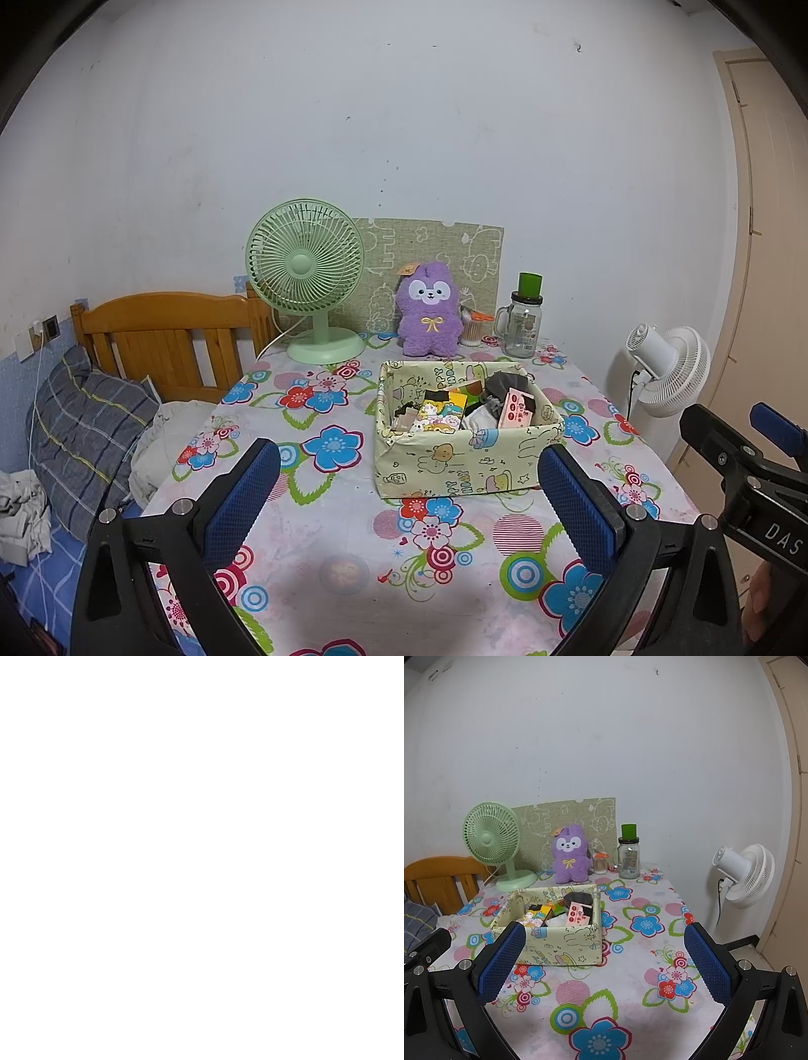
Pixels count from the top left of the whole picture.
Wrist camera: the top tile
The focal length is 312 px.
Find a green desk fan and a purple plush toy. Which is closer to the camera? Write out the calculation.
Green desk fan: at (305, 278), depth ≈ 50.7 cm
Purple plush toy: at (430, 312), depth ≈ 65.8 cm
Depths: 50.7 < 65.8
Answer: green desk fan
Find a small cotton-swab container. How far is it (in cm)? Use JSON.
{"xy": [472, 328], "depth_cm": 71.7}
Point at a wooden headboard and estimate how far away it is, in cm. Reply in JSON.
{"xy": [167, 343], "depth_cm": 74.6}
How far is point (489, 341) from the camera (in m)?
0.765
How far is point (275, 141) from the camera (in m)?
0.584
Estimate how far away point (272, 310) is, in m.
0.715
